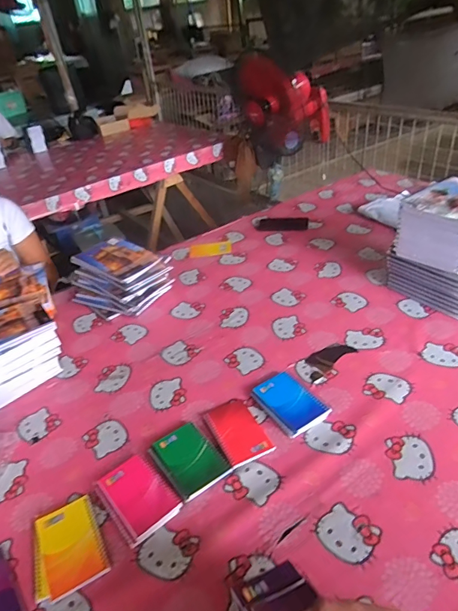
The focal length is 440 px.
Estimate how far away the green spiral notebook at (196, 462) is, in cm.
73.4
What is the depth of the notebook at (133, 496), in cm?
69.2
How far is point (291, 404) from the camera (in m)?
0.81
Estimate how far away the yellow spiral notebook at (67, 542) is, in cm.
63.2
